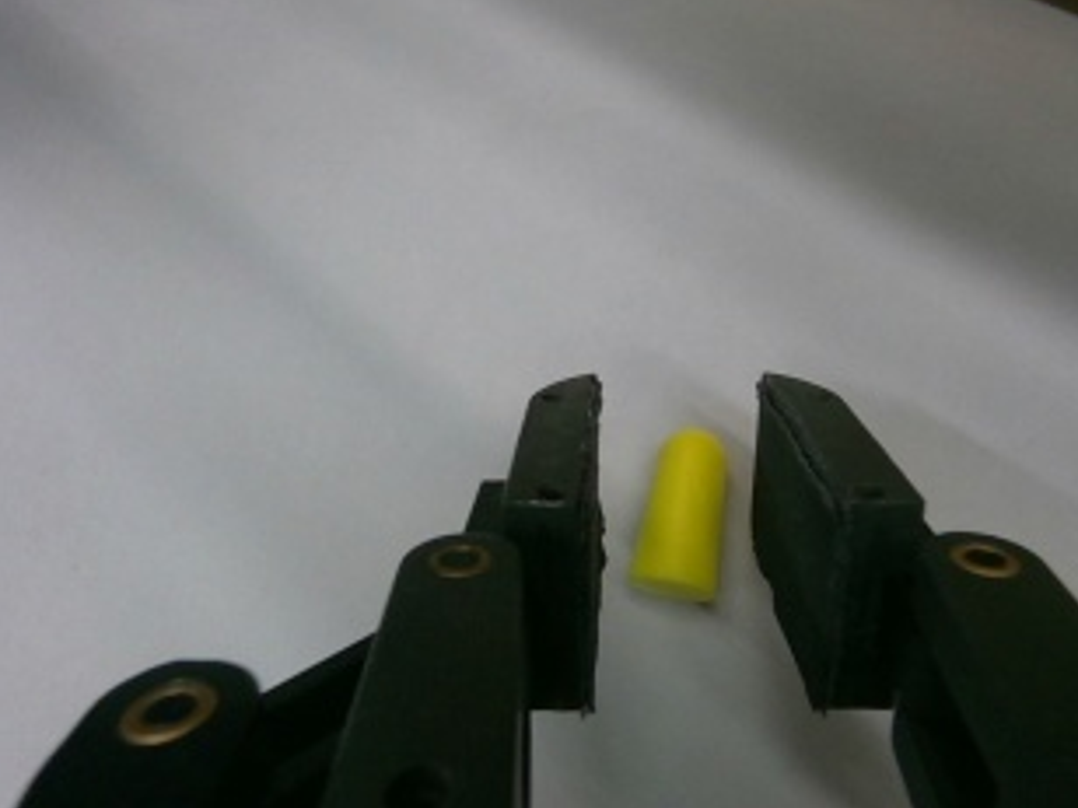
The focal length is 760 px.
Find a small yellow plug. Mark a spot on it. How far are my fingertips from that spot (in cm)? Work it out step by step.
Where the fingertips would meet: pixel (674, 435), depth ≈ 11.2 cm
Small yellow plug: pixel (680, 508), depth ≈ 11.0 cm
Forward = object depth - fingertip depth = 11.0 - 11.2 = -0.2 cm
Right of the fingertips ≈ 0.1 cm
Down from the fingertips ≈ 1.0 cm
Straight-line distance = √(forward² + right² + down²) = √((-0.2)² + 0.1² + 1.0²) = 1.0 cm
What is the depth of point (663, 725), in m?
0.10
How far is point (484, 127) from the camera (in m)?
0.15
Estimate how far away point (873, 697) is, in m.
0.07
